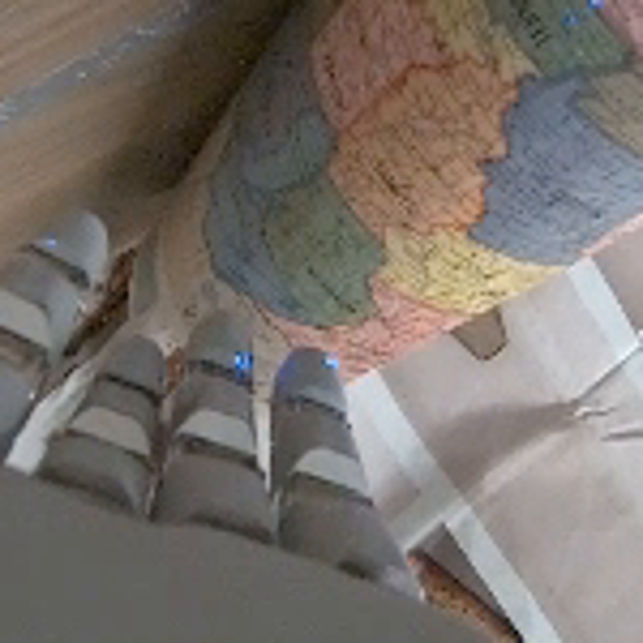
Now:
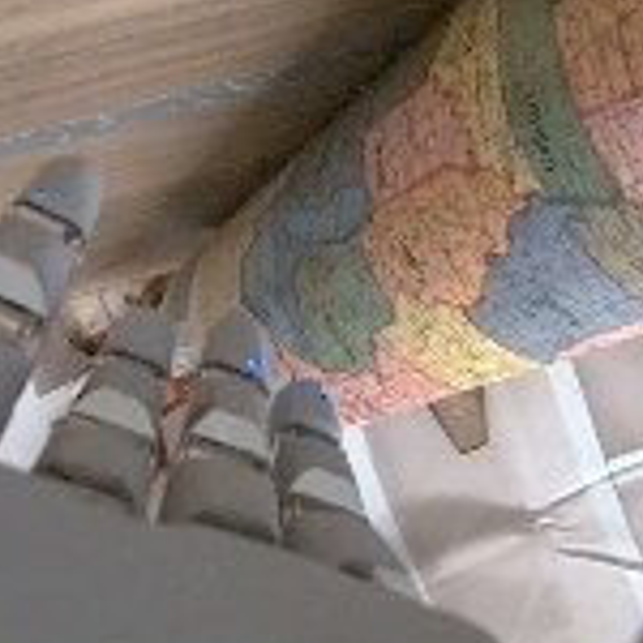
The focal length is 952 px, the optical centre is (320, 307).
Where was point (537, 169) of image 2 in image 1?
[526, 45]
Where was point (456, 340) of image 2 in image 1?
[463, 264]
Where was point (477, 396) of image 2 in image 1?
[493, 310]
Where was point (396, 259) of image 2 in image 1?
[376, 189]
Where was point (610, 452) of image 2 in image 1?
[639, 321]
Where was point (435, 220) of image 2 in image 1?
[412, 135]
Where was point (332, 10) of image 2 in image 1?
out of view
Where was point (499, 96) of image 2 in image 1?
out of view
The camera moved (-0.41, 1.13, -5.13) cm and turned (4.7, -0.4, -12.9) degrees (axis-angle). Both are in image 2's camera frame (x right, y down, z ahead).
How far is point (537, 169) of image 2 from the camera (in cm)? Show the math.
Same point in image 1: (526, 45)
Lens distortion: small, but non-square pixels can throw off triangulation
Depth ≈ 28.2 cm
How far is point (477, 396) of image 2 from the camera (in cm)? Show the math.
Same point in image 1: (493, 310)
Lens distortion: small, but non-square pixels can throw off triangulation
Depth ≈ 64.2 cm
